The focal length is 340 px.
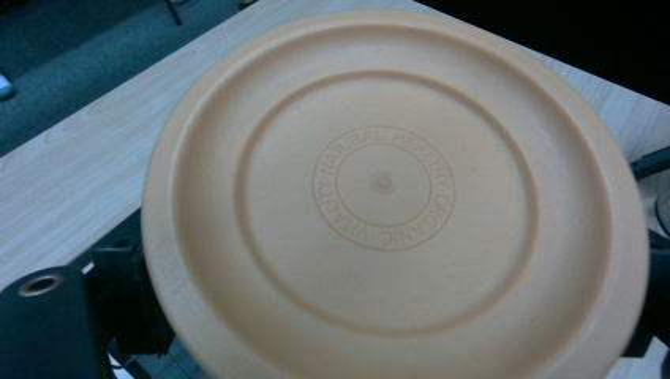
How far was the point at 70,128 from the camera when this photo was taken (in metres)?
0.348

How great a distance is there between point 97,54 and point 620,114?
5.628 feet

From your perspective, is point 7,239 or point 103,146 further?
point 103,146

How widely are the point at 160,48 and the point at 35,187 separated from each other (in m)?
1.335

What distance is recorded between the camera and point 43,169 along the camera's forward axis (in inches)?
12.66

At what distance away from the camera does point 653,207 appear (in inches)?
11.54

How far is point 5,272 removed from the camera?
270 mm

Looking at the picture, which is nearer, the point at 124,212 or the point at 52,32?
the point at 124,212

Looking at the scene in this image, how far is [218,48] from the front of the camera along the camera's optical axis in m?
0.414

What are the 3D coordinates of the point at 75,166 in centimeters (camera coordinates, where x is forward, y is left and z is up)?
(32.3, 24.7, 2.2)

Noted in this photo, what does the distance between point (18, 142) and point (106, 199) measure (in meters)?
1.232

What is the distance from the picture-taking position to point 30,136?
46.11 inches

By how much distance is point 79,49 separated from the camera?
1413 mm

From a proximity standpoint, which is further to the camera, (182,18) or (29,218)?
(182,18)

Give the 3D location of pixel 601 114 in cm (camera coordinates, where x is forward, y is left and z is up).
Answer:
(35.5, -27.8, 7.9)

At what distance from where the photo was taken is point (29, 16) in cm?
152.9

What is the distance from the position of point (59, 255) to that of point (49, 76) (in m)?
1.464
